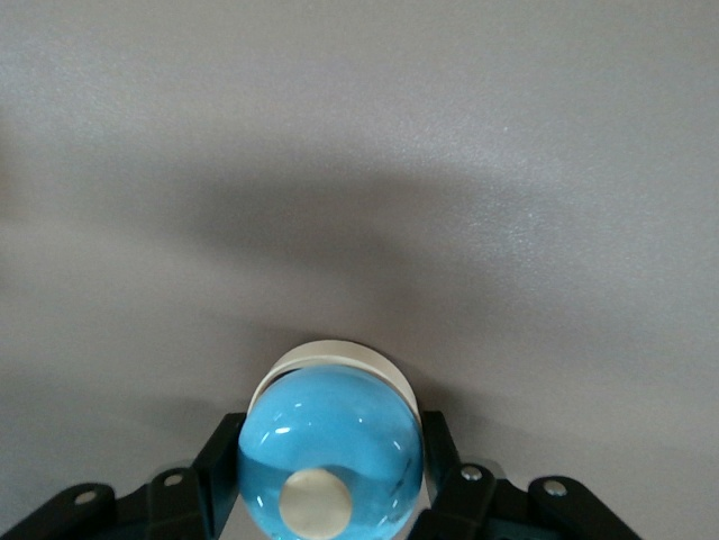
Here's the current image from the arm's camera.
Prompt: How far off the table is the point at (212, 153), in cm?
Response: Its height is 0.0 cm.

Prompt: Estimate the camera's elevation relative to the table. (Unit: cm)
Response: The camera is at 14.6 cm.

